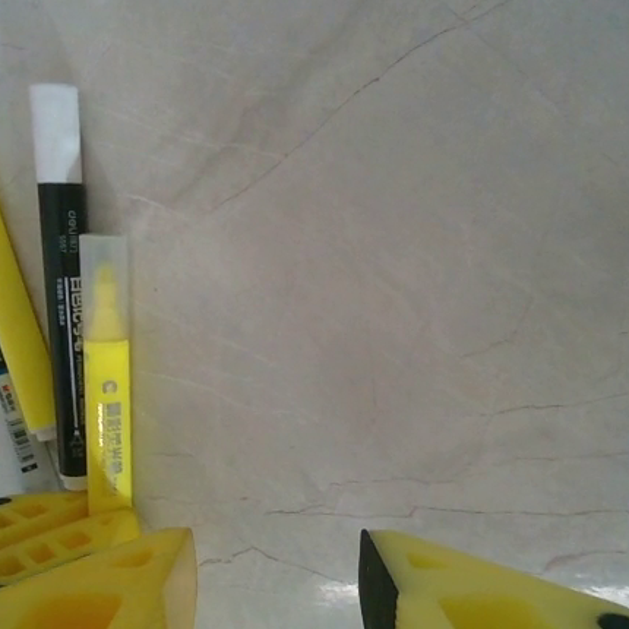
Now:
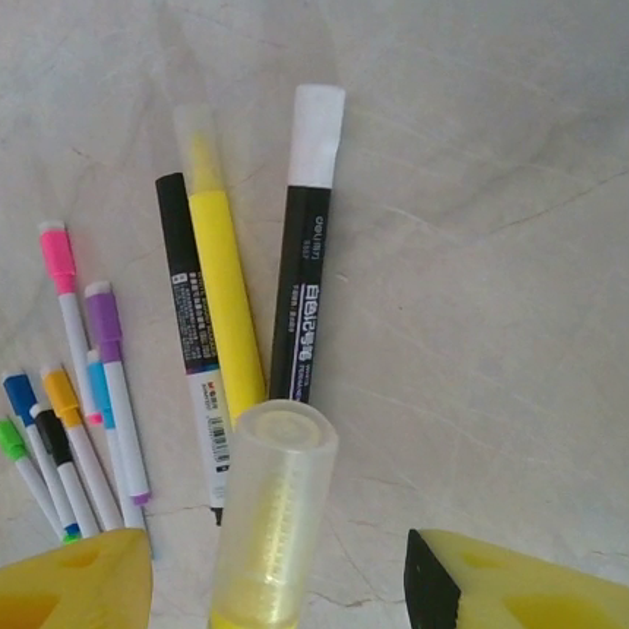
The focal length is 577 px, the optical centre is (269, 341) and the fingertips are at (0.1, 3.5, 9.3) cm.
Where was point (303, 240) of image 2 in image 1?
[59, 235]
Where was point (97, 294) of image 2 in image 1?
out of view
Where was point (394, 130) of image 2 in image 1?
[124, 123]
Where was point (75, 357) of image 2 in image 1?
out of view
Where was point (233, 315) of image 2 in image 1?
[13, 315]
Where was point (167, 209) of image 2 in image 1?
out of view
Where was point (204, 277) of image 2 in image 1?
out of view
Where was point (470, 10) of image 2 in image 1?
[167, 7]
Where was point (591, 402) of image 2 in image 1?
[310, 352]
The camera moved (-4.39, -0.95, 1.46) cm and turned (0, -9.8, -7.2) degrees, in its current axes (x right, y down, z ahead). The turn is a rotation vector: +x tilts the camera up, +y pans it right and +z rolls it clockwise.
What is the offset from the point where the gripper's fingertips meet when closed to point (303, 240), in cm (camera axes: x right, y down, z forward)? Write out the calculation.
Same point in image 1: (59, 235)
Lens distortion: small
Without the rotation = (59, 235) rotated by (0, 9.8, 7.2) degrees = (179, 221)
Shift in x = 179 - 303 = -124 px
Pixels from centre = 179 - 269 = -90 px
Depth = (focal length * move right - pixels from centre * move ahead) / shift = (577 * (-4.39) - (-90) * 1.46) / (-124) = (-2533.03 - (-131.4)) / (-124) = -2401.63 / (-124) = 19.4 cm
Right of the camera = (x - centre x) * depth / focal length = (303 - 269) * 19.4 / 577 = 1.1 cm
Down from the camera = (y - centre y) * depth / focal length = (240 - 341) * 19.4 / 577 = -3.4 cm
From the fingertips = (right, down, depth) - fingertips = (1.1, -3.4, 19.4) - (0.1, 3.5, 9.3) = (1.0, -6.9, 10.1) cm
Between the fingers? no
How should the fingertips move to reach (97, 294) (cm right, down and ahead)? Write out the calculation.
Same point in image 1: out of view, so can't triangulate
Depth ≈ 28.8 cm
Right of the camera = (x - centre x) * depth / focal length = (97 - 269) * 28.8 / 577 = -8.6 cm
Down from the camera = (y - centre y) * depth / focal length = (294 - 341) * 28.8 / 577 = -2.3 cm
From the fingertips = (right, down, depth) - fingertips = (-8.6, -2.3, 28.8) - (0.1, 3.5, 9.3) = (-8.7, -5.8, 19.5) cm
Between the fingers? no
